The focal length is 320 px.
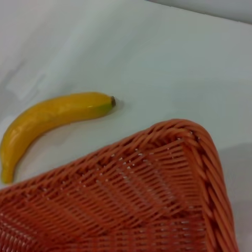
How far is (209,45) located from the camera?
15.94 inches

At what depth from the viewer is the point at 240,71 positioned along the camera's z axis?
366 millimetres

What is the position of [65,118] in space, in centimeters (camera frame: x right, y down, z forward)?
(-8.0, -0.9, 42.7)

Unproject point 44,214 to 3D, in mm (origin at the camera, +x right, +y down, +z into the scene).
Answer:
(-80, 88, 319)

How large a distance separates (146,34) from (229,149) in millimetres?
226

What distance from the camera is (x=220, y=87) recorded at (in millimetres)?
368

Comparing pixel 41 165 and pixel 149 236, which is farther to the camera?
pixel 41 165

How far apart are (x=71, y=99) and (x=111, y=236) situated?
0.180 meters

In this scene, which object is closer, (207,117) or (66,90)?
(207,117)

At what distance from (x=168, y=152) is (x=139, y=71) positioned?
0.198m

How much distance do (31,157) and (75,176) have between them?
0.606ft

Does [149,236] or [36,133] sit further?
[36,133]

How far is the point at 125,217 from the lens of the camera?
32.4cm

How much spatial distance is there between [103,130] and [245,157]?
0.183 m

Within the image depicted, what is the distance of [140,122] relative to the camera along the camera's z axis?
397mm

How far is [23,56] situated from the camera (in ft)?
1.910

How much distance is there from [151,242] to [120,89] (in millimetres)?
210

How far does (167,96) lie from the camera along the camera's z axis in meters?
0.396

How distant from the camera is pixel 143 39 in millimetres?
465

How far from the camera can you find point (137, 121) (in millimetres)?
399

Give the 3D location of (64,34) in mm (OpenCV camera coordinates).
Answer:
(-105, -158, 557)
